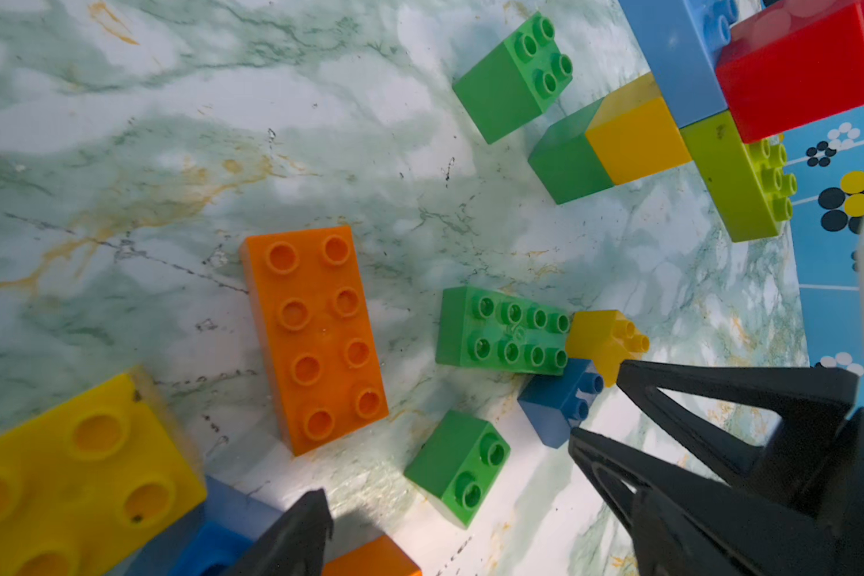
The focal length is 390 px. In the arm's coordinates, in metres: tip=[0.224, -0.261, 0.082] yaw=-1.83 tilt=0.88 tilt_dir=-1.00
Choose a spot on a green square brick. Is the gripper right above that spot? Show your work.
Green square brick: pixel (460, 459)
Going straight down, the gripper lands at: (358, 454)
Gap right in the image ≈ 0.028 m
Gap up in the image ≈ -0.001 m
Image right, in the arm's axes = (cos(yaw), sin(yaw)) = (cos(-1.83), sin(-1.83)) = (-0.256, -0.967)
Image up, in the arm's axes = (-sin(yaw), cos(yaw)) = (0.967, -0.256)
Move = gap right × image right + gap up × image up = 0.028 × (-0.256, -0.967) + (-0.001) × (0.967, -0.256) = (-0.008, -0.027) m
Goal = tip + move = (0.224, -0.261) + (-0.008, -0.027) = (0.216, -0.288) m
Distance to move = √((-0.008)² + (-0.027)²) = 0.028 m
Lined up (within 0.02 m)? 0.028 ≥ 0.02, so no
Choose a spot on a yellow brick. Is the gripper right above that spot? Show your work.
Yellow brick: pixel (42, 507)
Going straight down, the gripper lands at: (358, 454)
Gap right in the image ≈ -0.078 m
Gap up in the image ≈ 0.010 m, after correcting for the viewing angle (in raw pixels, the point is below the landing spot)
Image right, in the arm's axes = (cos(yaw), sin(yaw)) = (cos(-1.83), sin(-1.83)) = (-0.256, -0.967)
Image up, in the arm's axes = (-sin(yaw), cos(yaw)) = (0.967, -0.256)
Move = gap right × image right + gap up × image up = -0.078 × (-0.256, -0.967) + 0.010 × (0.967, -0.256) = (0.030, 0.073) m
Goal = tip + move = (0.224, -0.261) + (0.030, 0.073) = (0.254, -0.188) m
Distance to move = √(0.030² + 0.073²) = 0.079 m
Lined up (within 0.02 m)? 0.079 ≥ 0.02, so no
